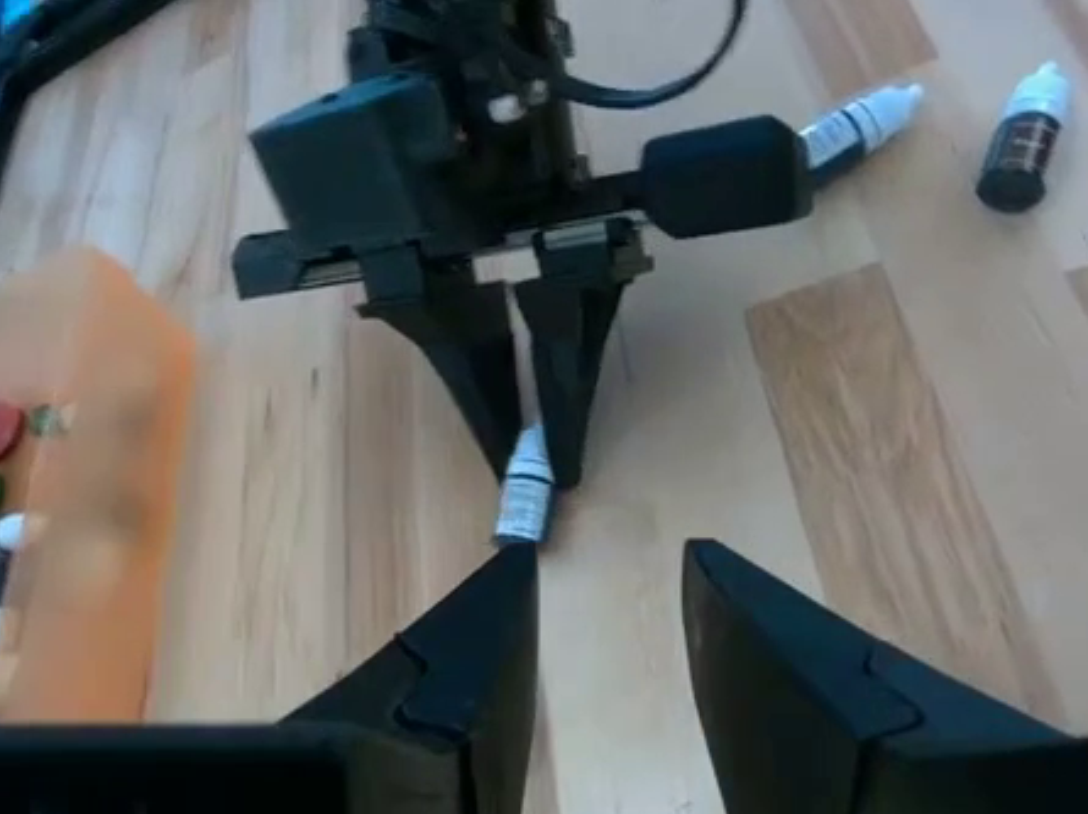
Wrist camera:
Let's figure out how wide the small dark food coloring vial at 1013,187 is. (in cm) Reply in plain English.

Side to side, the width of the small dark food coloring vial at 1013,187 is about 1.6 centimeters.

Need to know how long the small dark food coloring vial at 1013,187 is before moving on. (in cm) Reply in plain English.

The longest measurement of the small dark food coloring vial at 1013,187 is around 5.0 centimeters.

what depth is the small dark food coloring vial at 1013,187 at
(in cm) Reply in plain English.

Seen from the camera, the small dark food coloring vial at 1013,187 lies at a depth of 23.4 centimeters.

